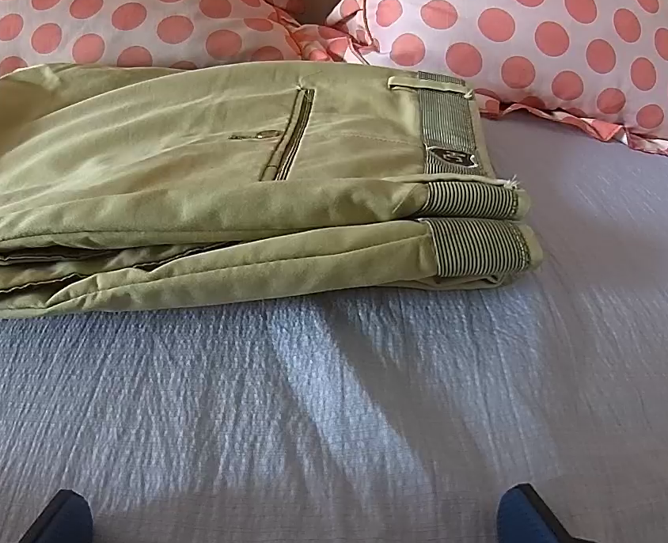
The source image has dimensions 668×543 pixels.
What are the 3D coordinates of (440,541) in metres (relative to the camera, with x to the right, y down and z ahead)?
(0.026, 0.062, 0.101)

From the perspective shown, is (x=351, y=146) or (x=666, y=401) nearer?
(x=666, y=401)

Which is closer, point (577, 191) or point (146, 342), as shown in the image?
point (146, 342)

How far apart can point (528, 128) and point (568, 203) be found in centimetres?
12.1

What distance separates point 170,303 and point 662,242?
9.89 inches

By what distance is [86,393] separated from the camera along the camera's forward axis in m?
0.129

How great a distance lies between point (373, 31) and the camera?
1.240 ft

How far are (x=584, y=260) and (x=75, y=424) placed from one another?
210mm

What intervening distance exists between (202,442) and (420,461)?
58 millimetres

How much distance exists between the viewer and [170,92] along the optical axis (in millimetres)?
278

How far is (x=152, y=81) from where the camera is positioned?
28.5 centimetres

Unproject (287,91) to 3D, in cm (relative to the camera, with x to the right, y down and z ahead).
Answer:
(-2.6, -11.1, 28.3)

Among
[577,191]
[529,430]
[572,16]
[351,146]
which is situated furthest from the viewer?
[572,16]

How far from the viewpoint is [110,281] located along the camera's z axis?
141 millimetres

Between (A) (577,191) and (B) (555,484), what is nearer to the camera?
(B) (555,484)

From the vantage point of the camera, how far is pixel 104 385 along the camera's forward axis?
0.132 metres

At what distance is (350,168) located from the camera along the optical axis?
19.7 centimetres

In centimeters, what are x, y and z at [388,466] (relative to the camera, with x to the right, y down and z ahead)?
(1.4, 4.9, 11.7)

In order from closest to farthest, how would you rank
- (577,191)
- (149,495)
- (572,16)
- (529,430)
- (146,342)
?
1. (149,495)
2. (529,430)
3. (146,342)
4. (577,191)
5. (572,16)

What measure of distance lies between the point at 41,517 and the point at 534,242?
0.159 meters

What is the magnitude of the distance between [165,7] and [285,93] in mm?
170

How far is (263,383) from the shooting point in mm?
137

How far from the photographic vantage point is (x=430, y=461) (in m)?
0.118
